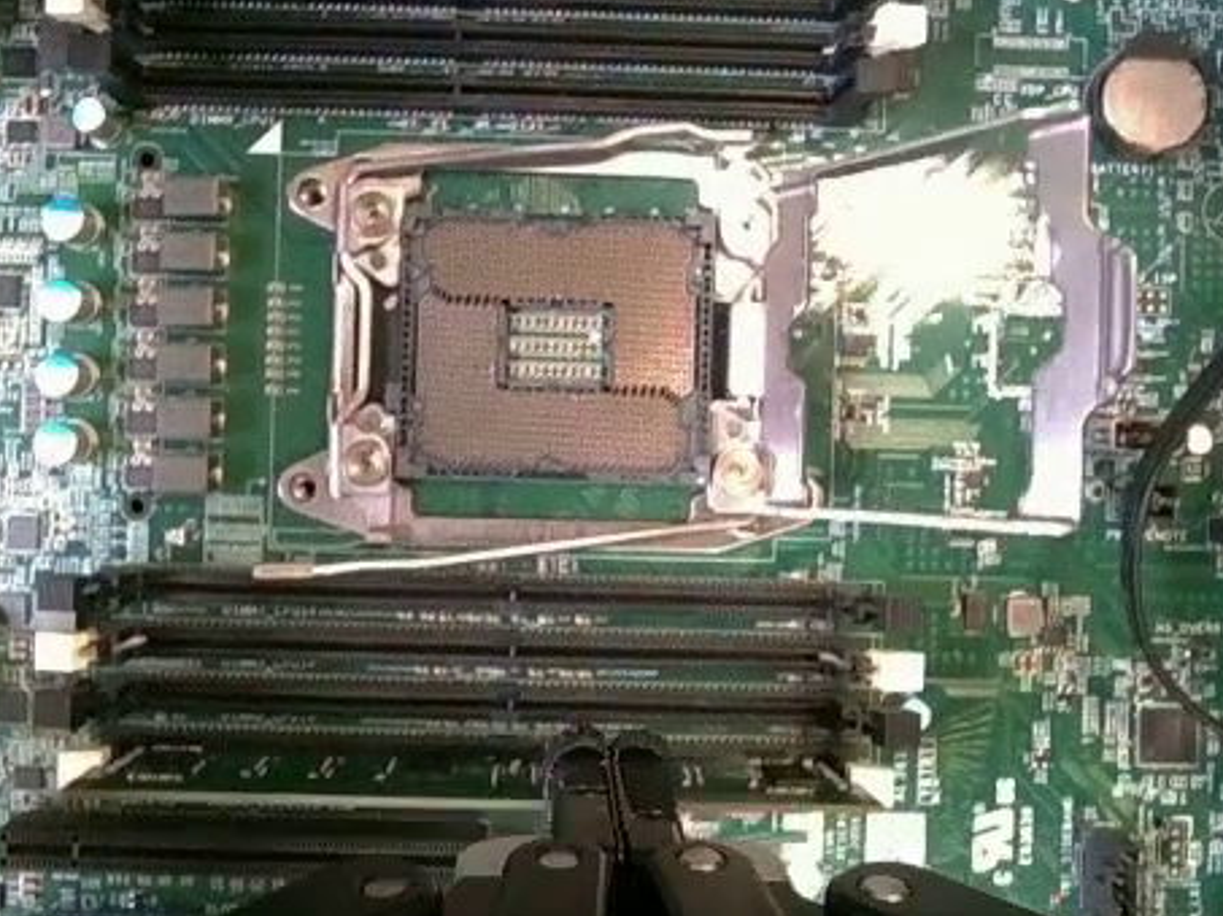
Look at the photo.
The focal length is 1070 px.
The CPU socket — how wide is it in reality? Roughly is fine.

58 millimeters

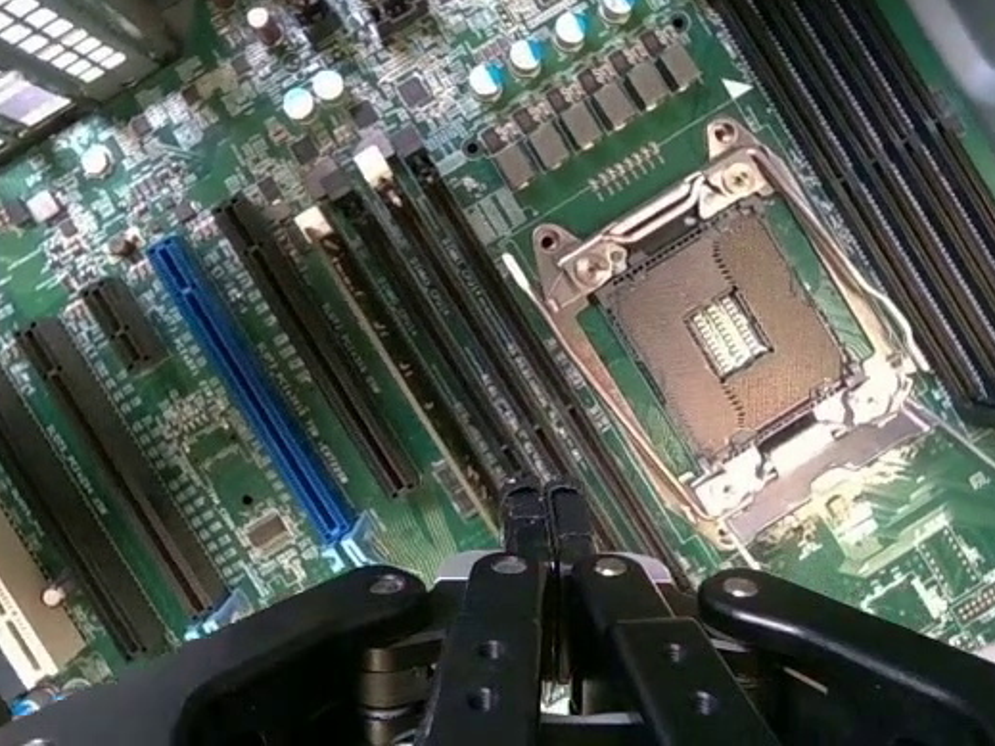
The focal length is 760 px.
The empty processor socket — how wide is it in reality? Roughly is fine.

48 millimeters

